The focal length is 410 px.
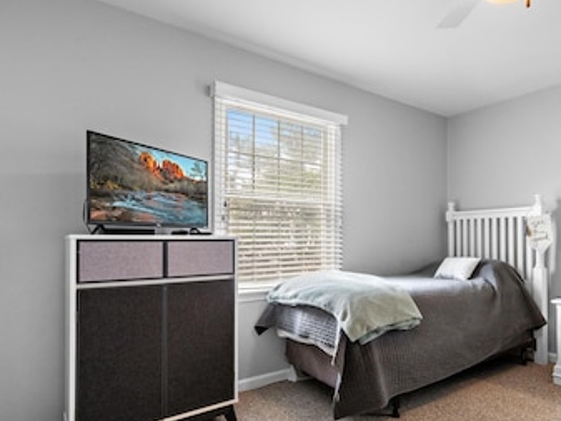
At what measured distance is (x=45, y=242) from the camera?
8.38 feet

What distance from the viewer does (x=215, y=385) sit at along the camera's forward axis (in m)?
2.39

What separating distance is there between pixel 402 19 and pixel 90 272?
2214 millimetres

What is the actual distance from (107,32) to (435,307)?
2.60 m

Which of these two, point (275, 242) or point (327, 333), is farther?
point (275, 242)

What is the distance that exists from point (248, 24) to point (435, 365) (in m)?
2.50

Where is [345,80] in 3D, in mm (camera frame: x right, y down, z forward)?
(605, -1114, 3587)

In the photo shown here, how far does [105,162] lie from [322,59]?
1750mm

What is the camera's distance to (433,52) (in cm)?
289

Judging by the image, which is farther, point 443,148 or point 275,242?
point 443,148

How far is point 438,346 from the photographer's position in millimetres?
2433

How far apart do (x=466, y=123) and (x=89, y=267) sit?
11.8 feet

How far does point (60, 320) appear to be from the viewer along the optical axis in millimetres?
2564

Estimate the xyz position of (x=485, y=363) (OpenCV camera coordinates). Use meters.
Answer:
(1.75, 1.31, 3.12)

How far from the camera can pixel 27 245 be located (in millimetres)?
2523

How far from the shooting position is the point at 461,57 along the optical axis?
2911mm

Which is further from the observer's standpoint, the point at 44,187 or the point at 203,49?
the point at 203,49

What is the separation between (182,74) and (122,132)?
1.84 ft

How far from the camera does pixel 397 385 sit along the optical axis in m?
2.26

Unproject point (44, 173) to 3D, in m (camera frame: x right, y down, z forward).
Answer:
(-1.19, -0.18, 2.58)

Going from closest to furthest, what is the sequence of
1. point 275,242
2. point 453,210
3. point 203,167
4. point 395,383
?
point 395,383, point 203,167, point 275,242, point 453,210

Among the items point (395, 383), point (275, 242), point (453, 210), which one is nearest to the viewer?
point (395, 383)

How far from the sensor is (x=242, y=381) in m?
2.99
